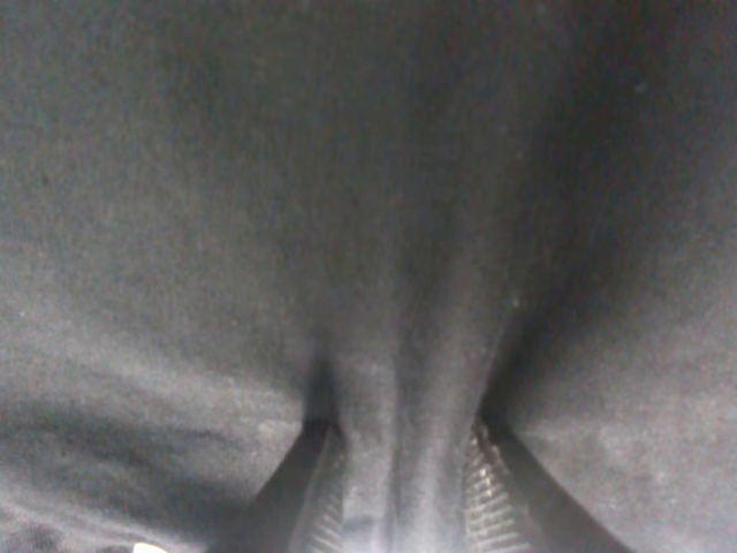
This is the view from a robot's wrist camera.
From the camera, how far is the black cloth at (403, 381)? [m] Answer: The black cloth at (403, 381) sits about 0.117 m away.
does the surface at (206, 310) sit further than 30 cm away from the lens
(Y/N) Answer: N
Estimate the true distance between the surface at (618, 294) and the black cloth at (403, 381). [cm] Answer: Straight line: 3.7 cm.
